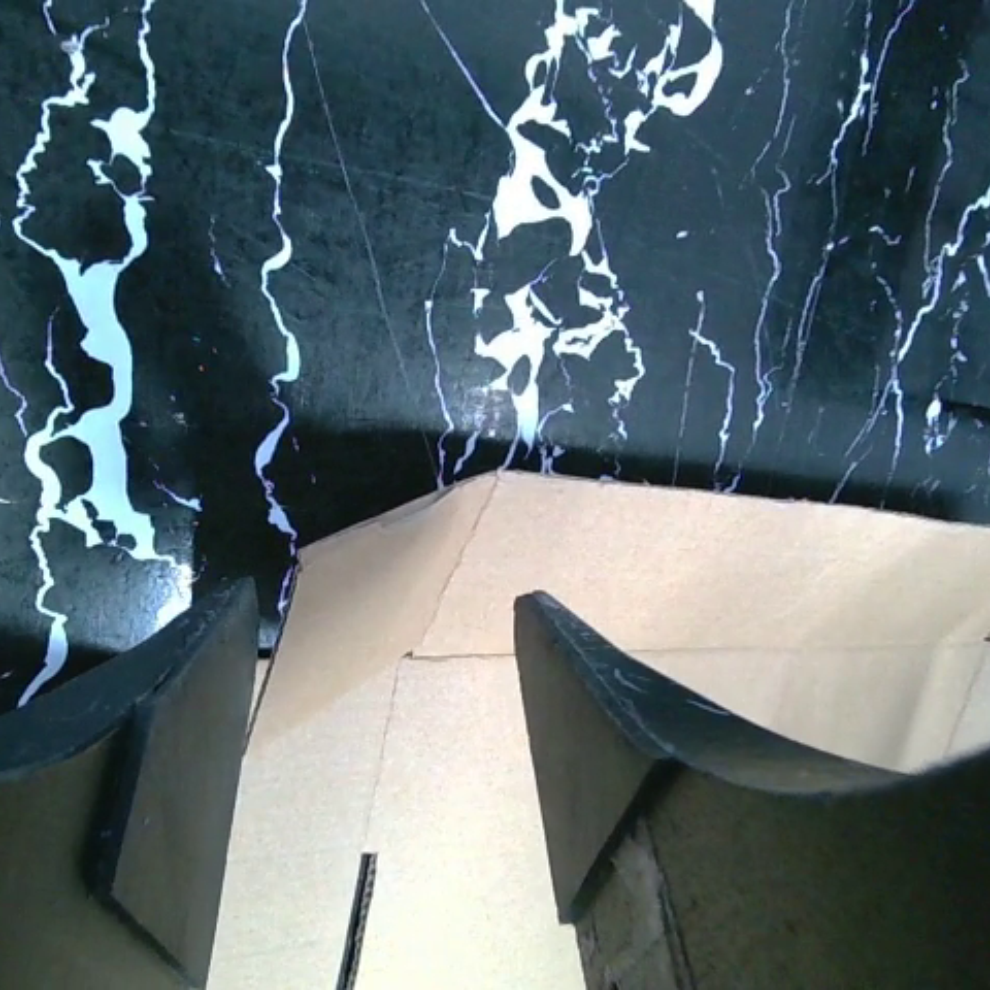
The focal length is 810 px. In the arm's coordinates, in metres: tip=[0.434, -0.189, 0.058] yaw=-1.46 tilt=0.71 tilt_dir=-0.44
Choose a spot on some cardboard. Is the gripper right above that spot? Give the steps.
Cardboard: pixel (881, 638)
Going straight down, the gripper lands at: (370, 587)
Error right in the image ~ 0.208 m
Error up in the image ~ -0.063 m
Image right, in the arm's axes = (cos(yaw), sin(yaw)) = (cos(-1.46), sin(-1.46)) = (0.111, -0.994)
Image up, in the arm's axes = (-sin(yaw), cos(yaw)) = (0.994, 0.111)
Move = error right * image right + error up * image up = 0.208 * (0.111, -0.994) + (-0.063) * (0.994, 0.111) = (-0.040, -0.214) m
Goal = tip + move = (0.434, -0.189) + (-0.040, -0.214) = (0.394, -0.403) m
Distance to move = sqrt((-0.040)**2 + (-0.214)**2) = 0.218 m
Lined up (within 0.02 m)? 0.218 >= 0.02, so no
